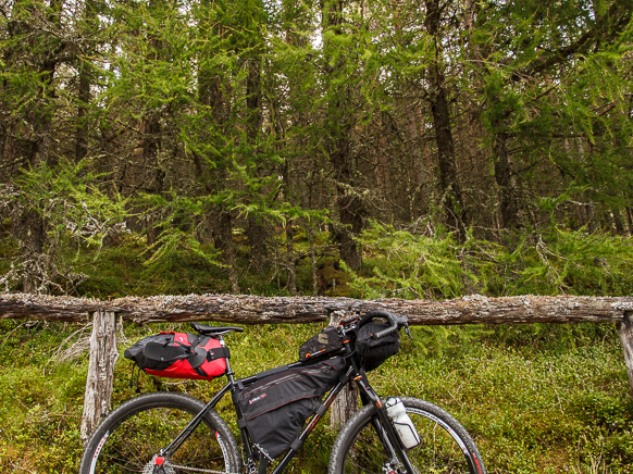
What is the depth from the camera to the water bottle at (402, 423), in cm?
284.2
